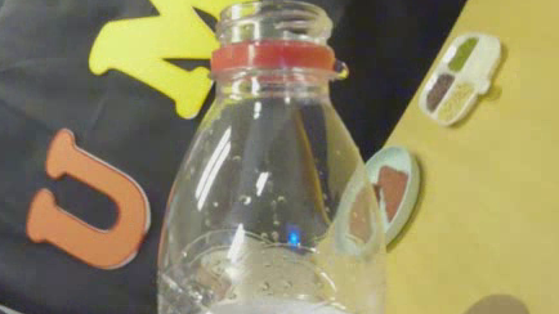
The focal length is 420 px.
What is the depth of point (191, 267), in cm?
9.5
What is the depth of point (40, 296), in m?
0.930
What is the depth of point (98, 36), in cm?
78.7
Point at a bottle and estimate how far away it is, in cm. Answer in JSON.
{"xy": [272, 229], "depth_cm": 9.2}
